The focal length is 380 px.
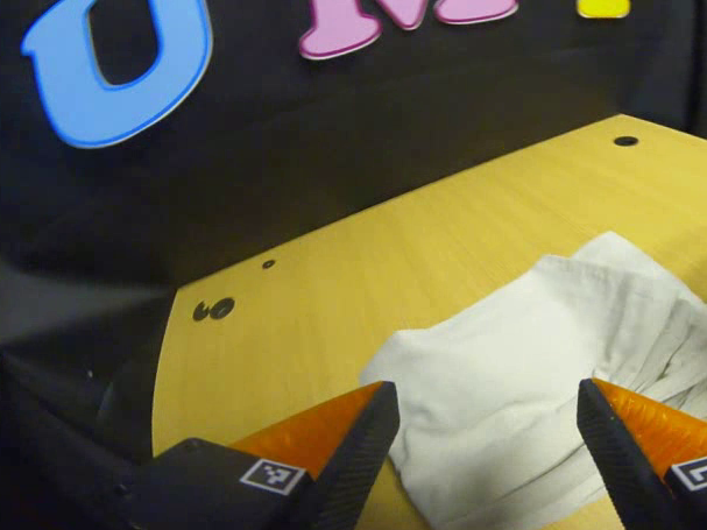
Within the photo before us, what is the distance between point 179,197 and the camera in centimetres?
49.4

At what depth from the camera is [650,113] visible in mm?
590

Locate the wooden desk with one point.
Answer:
(462, 227)

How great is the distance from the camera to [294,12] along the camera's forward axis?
34.8 centimetres

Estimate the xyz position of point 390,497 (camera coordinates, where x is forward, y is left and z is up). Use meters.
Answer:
(0.259, -0.008, -0.222)

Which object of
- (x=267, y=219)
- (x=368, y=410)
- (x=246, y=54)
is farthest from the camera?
(x=267, y=219)

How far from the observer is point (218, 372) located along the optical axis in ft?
1.51

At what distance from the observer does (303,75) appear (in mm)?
417

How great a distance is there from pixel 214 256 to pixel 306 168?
22.0 cm

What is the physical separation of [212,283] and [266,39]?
1.434 ft

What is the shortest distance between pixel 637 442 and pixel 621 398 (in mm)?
30

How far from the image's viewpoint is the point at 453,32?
0.41 metres

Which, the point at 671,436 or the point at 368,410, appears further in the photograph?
the point at 368,410

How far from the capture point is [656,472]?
54 millimetres

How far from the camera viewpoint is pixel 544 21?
1.353 feet

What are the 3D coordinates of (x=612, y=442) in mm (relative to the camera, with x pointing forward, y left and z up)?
(78, -67, -63)

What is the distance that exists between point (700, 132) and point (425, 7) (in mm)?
811
